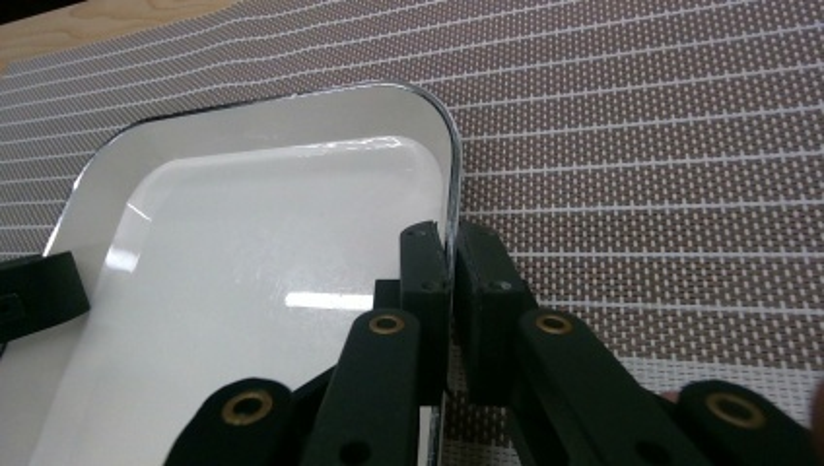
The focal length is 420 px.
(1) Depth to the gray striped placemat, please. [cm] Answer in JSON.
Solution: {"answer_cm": 11.2}
